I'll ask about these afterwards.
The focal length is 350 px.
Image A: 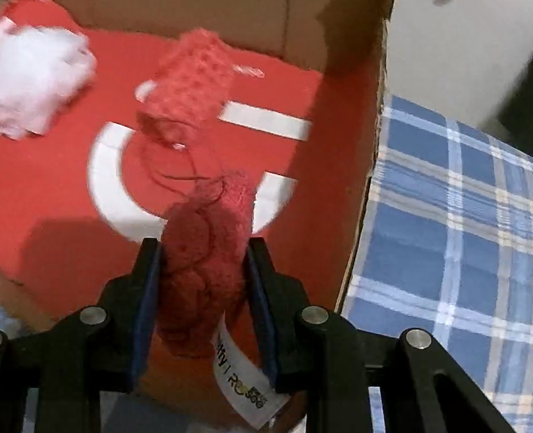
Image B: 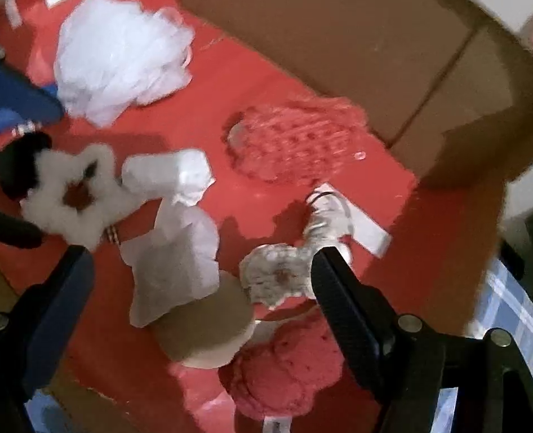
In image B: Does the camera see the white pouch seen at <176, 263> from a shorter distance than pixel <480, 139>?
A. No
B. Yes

B

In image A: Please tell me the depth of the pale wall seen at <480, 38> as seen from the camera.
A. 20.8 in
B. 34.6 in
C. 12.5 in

B

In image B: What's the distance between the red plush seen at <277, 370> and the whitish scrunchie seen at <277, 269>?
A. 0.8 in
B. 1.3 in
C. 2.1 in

C

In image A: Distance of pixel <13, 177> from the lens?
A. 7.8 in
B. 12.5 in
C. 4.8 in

A

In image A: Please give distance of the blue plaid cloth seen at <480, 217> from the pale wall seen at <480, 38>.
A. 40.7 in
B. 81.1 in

A

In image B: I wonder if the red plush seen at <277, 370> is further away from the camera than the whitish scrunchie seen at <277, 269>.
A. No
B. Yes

A

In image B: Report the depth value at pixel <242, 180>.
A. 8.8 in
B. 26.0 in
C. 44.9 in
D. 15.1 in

A

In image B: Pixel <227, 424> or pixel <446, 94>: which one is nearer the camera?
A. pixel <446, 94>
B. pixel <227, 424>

B

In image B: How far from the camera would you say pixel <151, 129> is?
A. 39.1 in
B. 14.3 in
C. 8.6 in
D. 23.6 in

C

